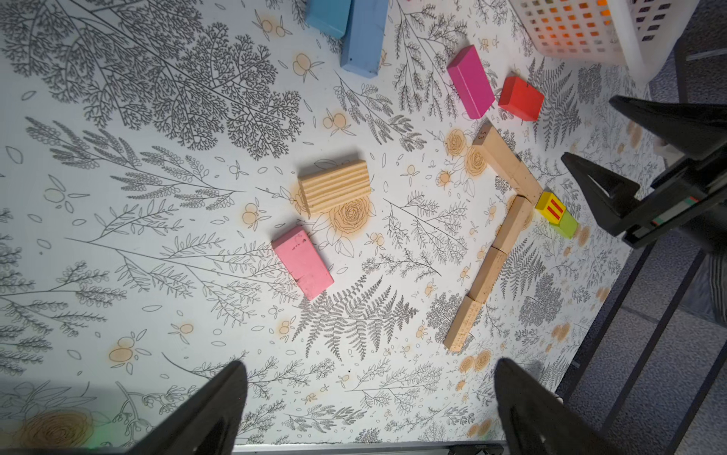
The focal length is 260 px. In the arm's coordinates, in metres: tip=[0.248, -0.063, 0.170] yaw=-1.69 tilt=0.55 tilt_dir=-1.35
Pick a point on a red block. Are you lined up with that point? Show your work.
Red block: pixel (521, 98)
Going straight down, the gripper lands at: (282, 246)
Offset right in the picture ≈ 0.274 m
Offset up in the picture ≈ 0.122 m
Picture right, in the arm's axes = (cos(yaw), sin(yaw)) = (cos(-1.69), sin(-1.69)) = (-0.119, -0.993)
Picture up, in the arm's axes = (-sin(yaw), cos(yaw)) = (0.993, -0.119)
Move = offset right × picture right + offset up × picture up = 0.274 × (-0.119, -0.993) + 0.122 × (0.993, -0.119) = (0.089, -0.287) m
Goal = tip + move = (0.248, -0.063) + (0.089, -0.287) = (0.337, -0.350) m
Distance to move = √(0.089² + (-0.287)²) = 0.300 m
Lined up (within 0.02 m)? 0.300 ≥ 0.02, so no
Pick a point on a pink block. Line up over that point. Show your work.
Pink block: pixel (294, 248)
Going straight down, the gripper lands at: (282, 246)
Offset right in the picture ≈ 0.008 m
Offset up in the picture ≈ -0.003 m
Picture right, in the arm's axes = (cos(yaw), sin(yaw)) = (cos(-1.69), sin(-1.69)) = (-0.119, -0.993)
Picture up, in the arm's axes = (-sin(yaw), cos(yaw)) = (0.993, -0.119)
Move = offset right × picture right + offset up × picture up = 0.008 × (-0.119, -0.993) + (-0.003) × (0.993, -0.119) = (-0.004, -0.008) m
Goal = tip + move = (0.248, -0.063) + (-0.004, -0.008) = (0.244, -0.071) m
Distance to move = √((-0.004)² + (-0.008)²) = 0.009 m
Lined up already (within 0.02 m)? 0.009 < 0.02, so yes
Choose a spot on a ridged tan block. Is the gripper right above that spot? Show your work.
Ridged tan block: pixel (331, 187)
Going straight down, the gripper lands at: (282, 246)
Offset right in the picture ≈ 0.044 m
Offset up in the picture ≈ 0.044 m
Picture right, in the arm's axes = (cos(yaw), sin(yaw)) = (cos(-1.69), sin(-1.69)) = (-0.119, -0.993)
Picture up, in the arm's axes = (-sin(yaw), cos(yaw)) = (0.993, -0.119)
Move = offset right × picture right + offset up × picture up = 0.044 × (-0.119, -0.993) + 0.044 × (0.993, -0.119) = (0.038, -0.049) m
Goal = tip + move = (0.248, -0.063) + (0.038, -0.049) = (0.286, -0.112) m
Distance to move = √(0.038² + (-0.049)²) = 0.062 m
Lined up (within 0.02 m)? 0.062 ≥ 0.02, so no
